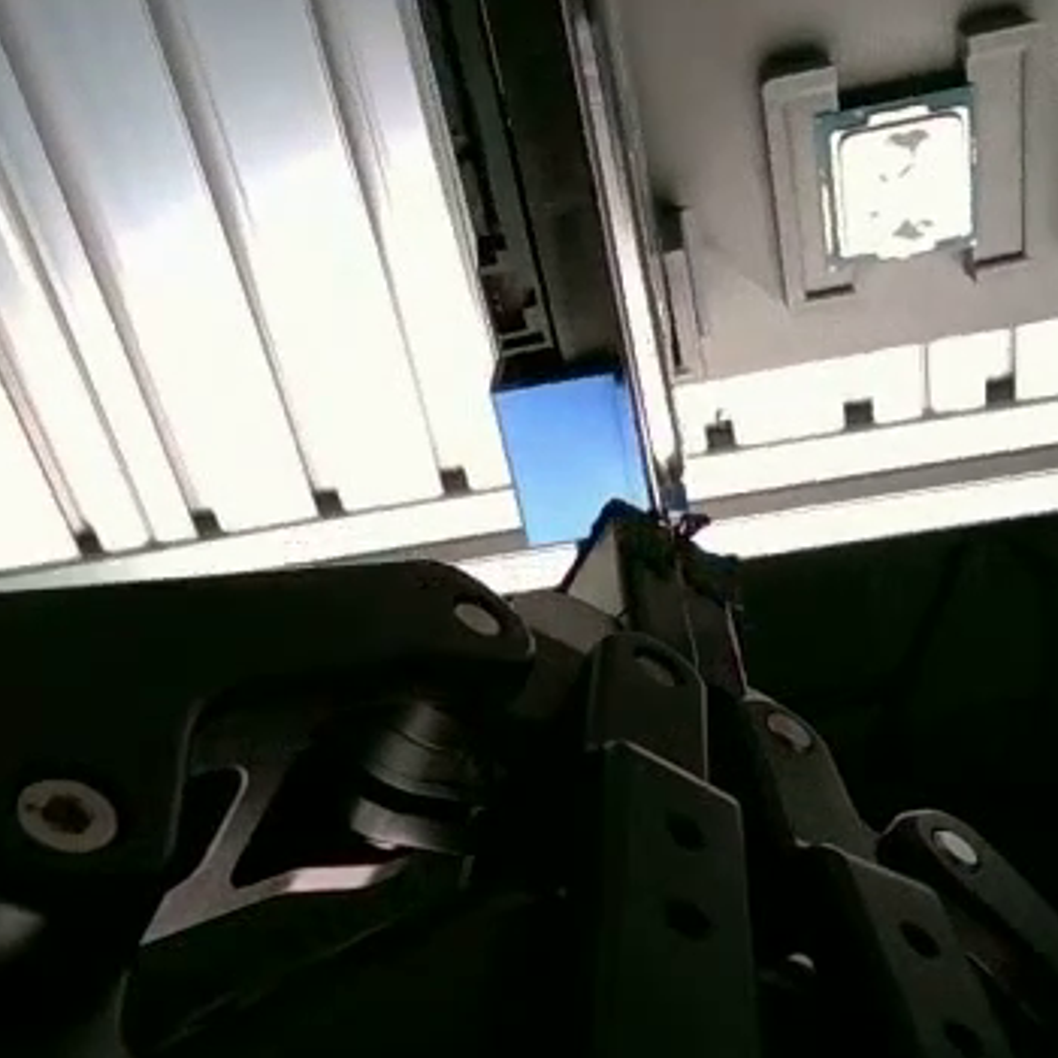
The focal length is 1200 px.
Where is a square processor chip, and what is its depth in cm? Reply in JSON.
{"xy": [899, 176], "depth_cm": 28.4}
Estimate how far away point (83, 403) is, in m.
0.345
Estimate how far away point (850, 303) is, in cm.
31.1
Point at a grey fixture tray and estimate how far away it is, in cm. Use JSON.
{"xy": [875, 312], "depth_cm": 31.2}
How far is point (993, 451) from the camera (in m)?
0.346
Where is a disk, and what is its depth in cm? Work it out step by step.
Position in the image: (569, 454)
Edge pixels: (511, 470), (638, 443)
Apparent size = √((638 - 511)² + (470 - 443)²) = 130 px
Actual size ≈ 2.0 cm
Depth = focal length · actual size / apparent size = 1200 · 2.0 / 130 = 18.5 cm
